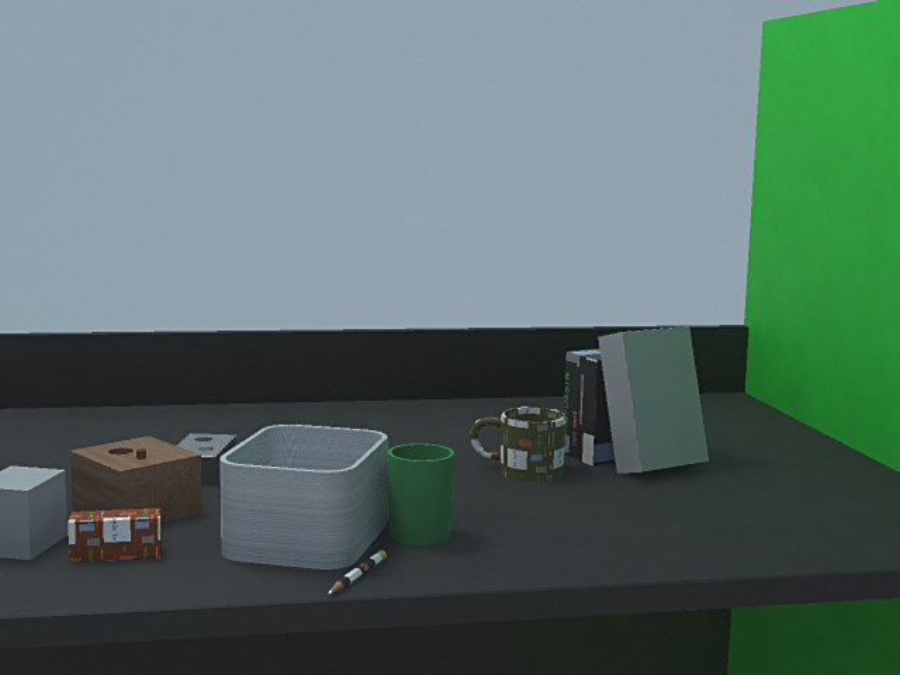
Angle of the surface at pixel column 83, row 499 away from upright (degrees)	0°
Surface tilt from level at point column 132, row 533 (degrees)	90°
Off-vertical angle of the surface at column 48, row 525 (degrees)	0°
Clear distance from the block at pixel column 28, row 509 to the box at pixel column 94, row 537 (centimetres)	3cm
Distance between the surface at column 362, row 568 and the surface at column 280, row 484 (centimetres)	11cm
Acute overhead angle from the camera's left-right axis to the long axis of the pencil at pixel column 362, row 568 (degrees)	67°
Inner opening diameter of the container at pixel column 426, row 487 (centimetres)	6cm
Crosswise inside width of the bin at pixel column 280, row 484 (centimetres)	13cm
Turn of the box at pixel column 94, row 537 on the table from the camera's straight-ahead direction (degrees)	78°
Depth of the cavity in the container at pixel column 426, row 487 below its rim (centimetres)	8cm
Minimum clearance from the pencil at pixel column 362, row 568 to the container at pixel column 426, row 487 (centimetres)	5cm
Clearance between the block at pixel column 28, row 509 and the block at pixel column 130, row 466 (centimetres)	5cm
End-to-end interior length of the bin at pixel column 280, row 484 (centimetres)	16cm
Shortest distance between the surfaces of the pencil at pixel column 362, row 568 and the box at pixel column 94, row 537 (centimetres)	19cm
